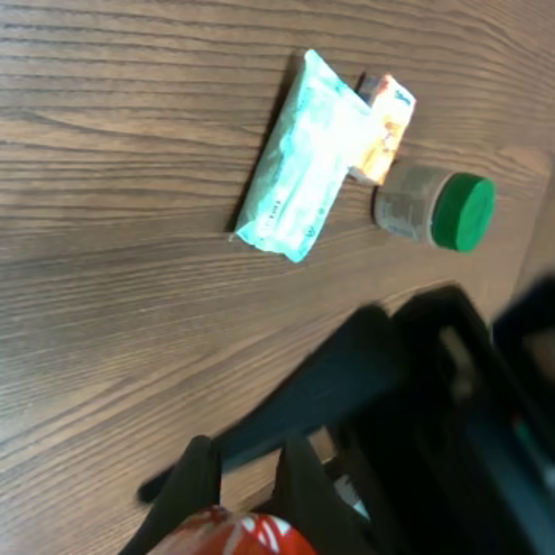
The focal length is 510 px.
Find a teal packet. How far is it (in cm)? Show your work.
Pixel: (323, 133)
Edge pixels: (272, 252), (344, 83)
Size in pixels = √((344 − 272)² + (252 − 83)²) = 184 px
Actual size ≈ 12.6 cm
Depth = focal length × actual size ÷ size in pixels = 510 × 12.6 ÷ 184 = 34.9 cm
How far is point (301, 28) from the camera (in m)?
0.333
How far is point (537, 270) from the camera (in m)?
0.826
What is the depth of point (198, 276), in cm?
34.5
